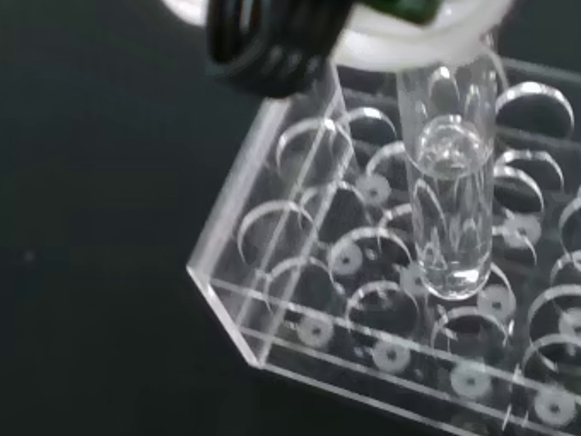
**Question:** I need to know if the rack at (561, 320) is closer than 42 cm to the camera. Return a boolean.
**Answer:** True

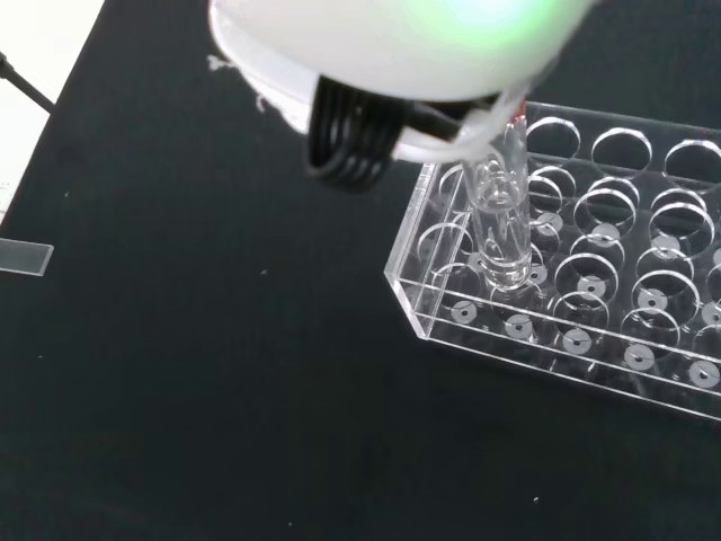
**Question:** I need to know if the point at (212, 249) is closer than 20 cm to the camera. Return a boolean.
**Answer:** False

